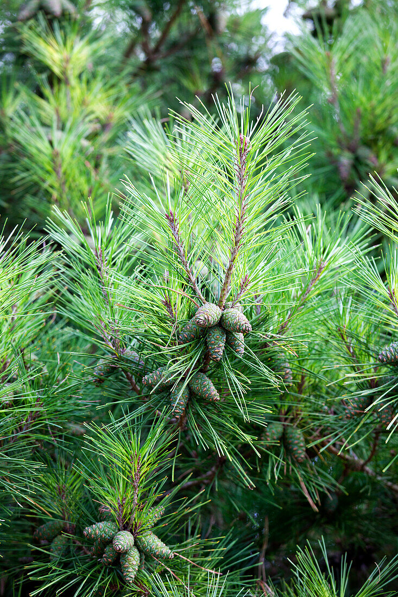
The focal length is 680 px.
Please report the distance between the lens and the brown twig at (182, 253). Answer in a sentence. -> The camera is 70.5 cm from the brown twig at (182, 253).
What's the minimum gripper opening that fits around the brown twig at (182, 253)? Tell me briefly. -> 0.7 cm wide.
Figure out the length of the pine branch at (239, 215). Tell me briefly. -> Looks like 17.4 cm.
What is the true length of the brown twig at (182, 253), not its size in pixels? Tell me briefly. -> Roughly 9.9 cm.
